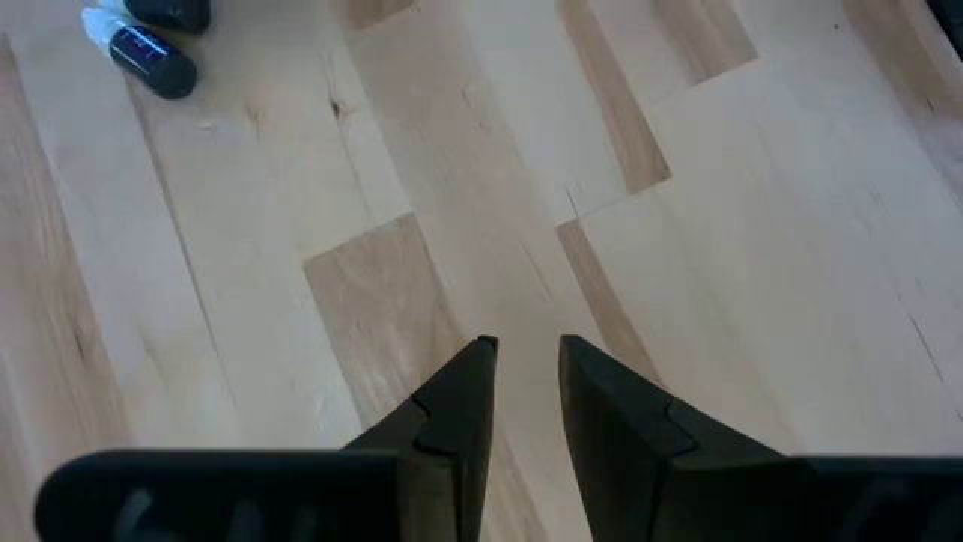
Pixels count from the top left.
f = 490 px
### to point at the small dropper bottle at <131, 45> how must the gripper move in left right and up down
A) right: 14.1 cm and down: 7.4 cm
B) left: 14.1 cm and up: 7.4 cm
C) right: 14.1 cm and up: 7.4 cm
D) left: 14.1 cm and down: 7.4 cm
B) left: 14.1 cm and up: 7.4 cm

### How far does the arm still need to advance before the fingertips are even with the small dropper bottle at <131, 45>?
A) 9.9 cm
B) 6.7 cm
A) 9.9 cm

